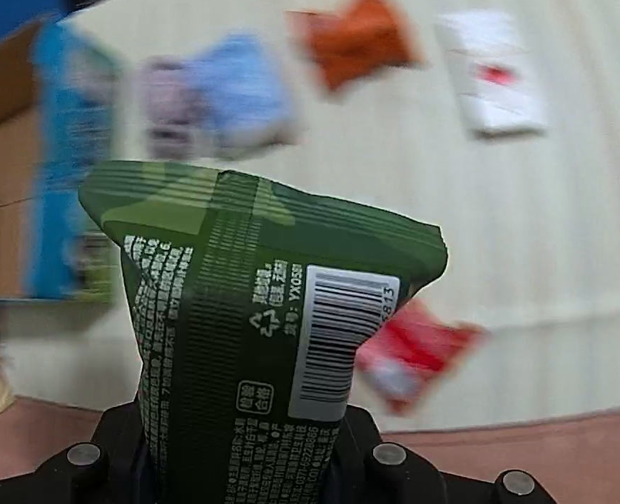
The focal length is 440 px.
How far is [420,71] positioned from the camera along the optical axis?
0.28 metres

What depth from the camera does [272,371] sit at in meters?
0.07

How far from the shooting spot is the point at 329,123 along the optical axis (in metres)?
0.29

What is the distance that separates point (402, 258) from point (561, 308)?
0.720 feet

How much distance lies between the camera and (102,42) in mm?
356

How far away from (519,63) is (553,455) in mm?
269

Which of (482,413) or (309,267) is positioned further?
(482,413)

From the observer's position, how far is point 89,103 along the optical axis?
31.1 centimetres

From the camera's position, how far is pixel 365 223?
0.09m

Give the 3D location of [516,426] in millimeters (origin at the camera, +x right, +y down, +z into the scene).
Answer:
(148, 118, 266)

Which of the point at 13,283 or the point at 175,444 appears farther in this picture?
the point at 13,283

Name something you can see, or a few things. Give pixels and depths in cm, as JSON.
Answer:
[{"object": "dark green crinkly wipes packet", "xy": [260, 315], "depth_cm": 6.7}]

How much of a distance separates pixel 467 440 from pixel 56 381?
0.34 m

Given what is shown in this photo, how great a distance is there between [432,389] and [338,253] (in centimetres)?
22.5

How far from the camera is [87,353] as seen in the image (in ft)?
1.05

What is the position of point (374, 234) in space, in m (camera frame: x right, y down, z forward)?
(0.012, -0.003, 0.083)

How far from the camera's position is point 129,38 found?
1.137ft

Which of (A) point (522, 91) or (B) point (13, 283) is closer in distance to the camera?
(A) point (522, 91)
